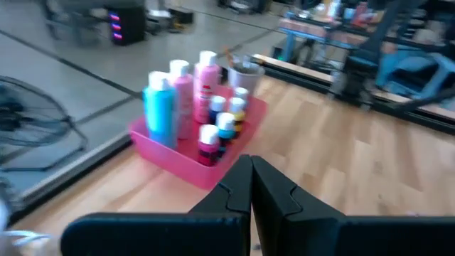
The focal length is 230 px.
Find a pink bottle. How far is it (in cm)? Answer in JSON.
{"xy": [207, 70], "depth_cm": 47.6}
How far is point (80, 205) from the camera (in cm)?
34.9
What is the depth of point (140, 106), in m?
2.106
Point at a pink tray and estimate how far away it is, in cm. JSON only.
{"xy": [178, 161], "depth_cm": 38.3}
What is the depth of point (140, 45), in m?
3.396
